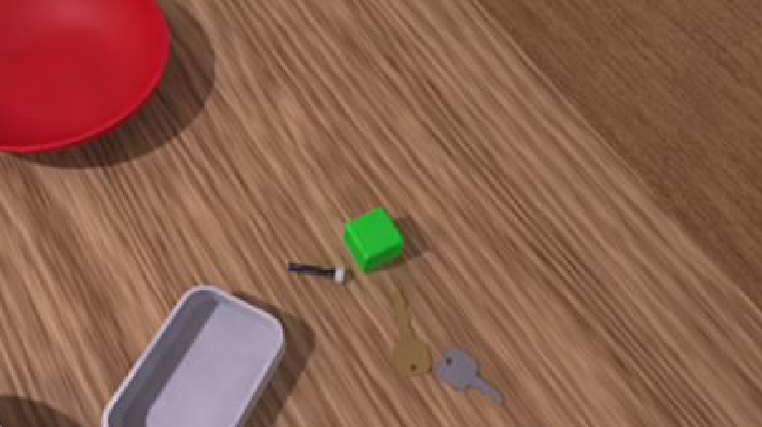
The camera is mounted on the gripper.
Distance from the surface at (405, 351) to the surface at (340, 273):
2.3 inches
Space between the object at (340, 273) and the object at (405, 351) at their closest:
1.2 inches
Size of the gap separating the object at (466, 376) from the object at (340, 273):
2.8 inches
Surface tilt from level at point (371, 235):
0°
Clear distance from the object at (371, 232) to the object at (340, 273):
0.3 inches
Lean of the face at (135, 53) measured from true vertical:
59°
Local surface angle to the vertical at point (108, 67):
90°
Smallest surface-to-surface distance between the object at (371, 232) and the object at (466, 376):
2.5 inches
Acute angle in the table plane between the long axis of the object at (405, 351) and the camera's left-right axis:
79°
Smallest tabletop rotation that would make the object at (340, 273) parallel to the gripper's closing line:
7°
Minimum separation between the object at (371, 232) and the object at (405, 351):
0.7 inches
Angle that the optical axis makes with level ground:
62°
